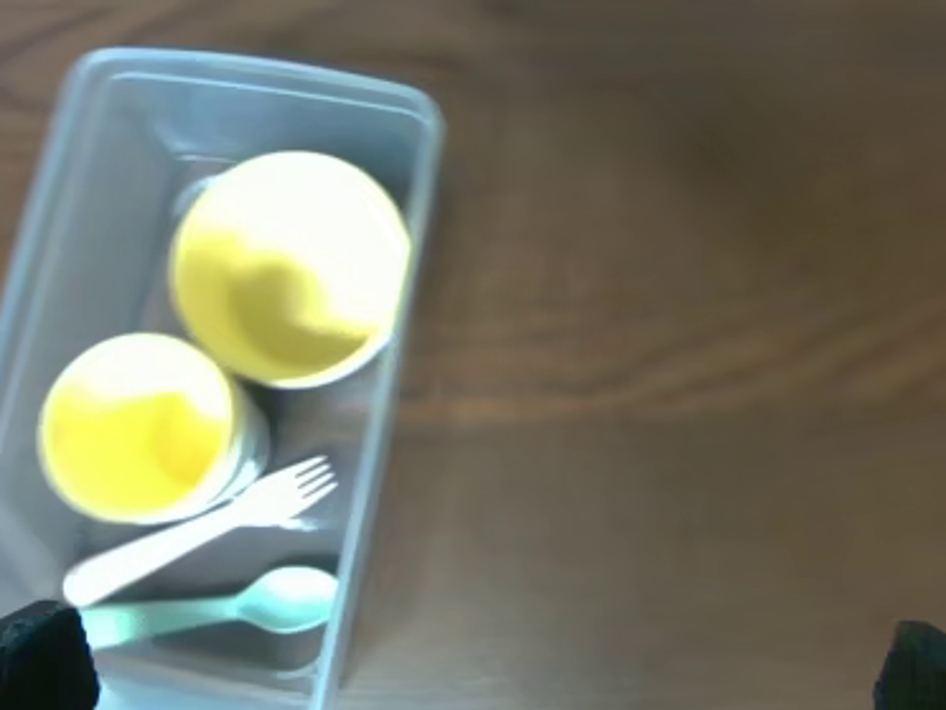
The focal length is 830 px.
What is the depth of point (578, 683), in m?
0.430
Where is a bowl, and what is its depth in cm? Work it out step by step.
Position in the image: (291, 265)
Opposite edges: (170, 248), (405, 289)
Span in the image = √((405 − 170)² + (289 − 248)²) = 239 px
Real span ≈ 12.2 cm
Depth = focal length × real span ÷ span in the image = 830 × 12.2 ÷ 239 = 42.4 cm
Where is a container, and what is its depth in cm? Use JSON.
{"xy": [199, 703], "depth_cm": 44.0}
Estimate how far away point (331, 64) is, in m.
0.506
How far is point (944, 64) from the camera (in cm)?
47.7
